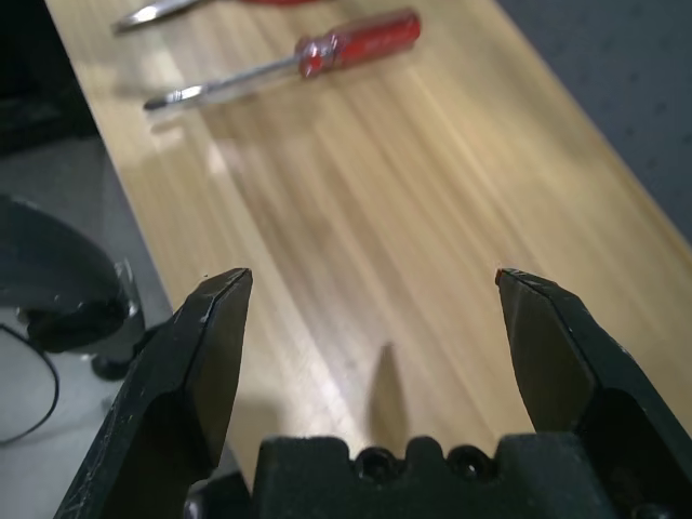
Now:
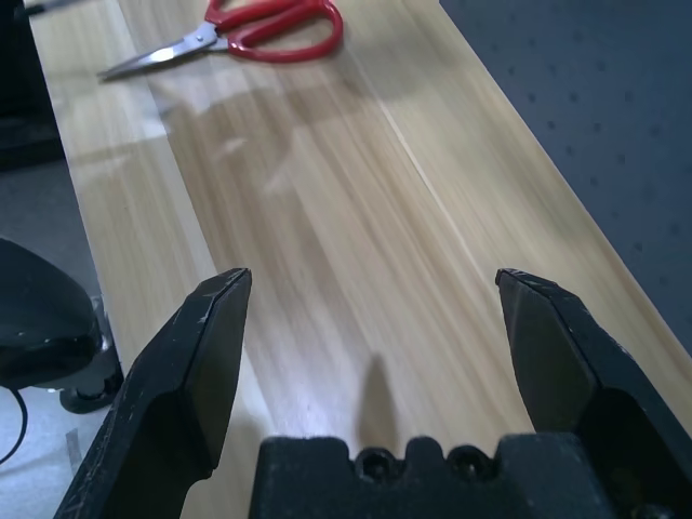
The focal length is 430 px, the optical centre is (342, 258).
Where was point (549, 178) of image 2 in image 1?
[562, 107]
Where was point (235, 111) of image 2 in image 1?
[249, 58]
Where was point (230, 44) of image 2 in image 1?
out of view
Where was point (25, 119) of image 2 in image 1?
[23, 98]
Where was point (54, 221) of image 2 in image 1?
[64, 199]
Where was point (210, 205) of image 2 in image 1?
[236, 150]
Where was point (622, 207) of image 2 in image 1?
[636, 127]
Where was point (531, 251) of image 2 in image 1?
[548, 177]
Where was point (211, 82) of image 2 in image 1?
[223, 31]
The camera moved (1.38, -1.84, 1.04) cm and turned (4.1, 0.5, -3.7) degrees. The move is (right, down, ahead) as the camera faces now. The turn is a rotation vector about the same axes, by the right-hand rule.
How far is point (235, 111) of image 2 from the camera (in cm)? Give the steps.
Match in image 1: (249, 58)
Lens distortion: small
With the camera's turn undone = (249, 58) rotated by (-4.1, -0.5, 3.7) degrees = (260, 88)
Shift in x = 260 − 235 = 25 px
Pixels from centre = 260 − 342 = -82 px
Depth = (focal length × move right − pixels from centre × move ahead) ÷ shift = (430 × 1.38 − (-82) × 1.04) ÷ 25 = (593.4 − (-85.28)) ÷ 25 = 678.68 ÷ 25 = 27.1 cm
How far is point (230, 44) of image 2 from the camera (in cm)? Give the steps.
Match in image 1: out of view, so can't triangulate
Estimated depth ≈ 28.1 cm
